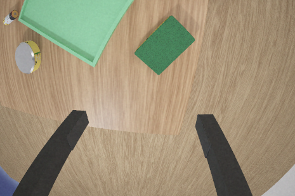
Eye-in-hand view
How much do the fingers need to go left or right to get in line with the battery? [m] A rough figure will do.

left: 0.37

What tool-frame translation puts the tip on the can? [m] A rough figure will do.

left: 0.30; up: 0.03; forward: 0.17

Would the hand remain short of the tray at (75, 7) following a 0.31 metres forward move along its axis? True or false?

false

Give the two-axis move, ignoring depth, that centers the gripper on the tray. [m] A rough figure will do.

left: 0.16; up: 0.12

gripper pushed 0.1 metres where it points... still short of the battery? True or false?

true

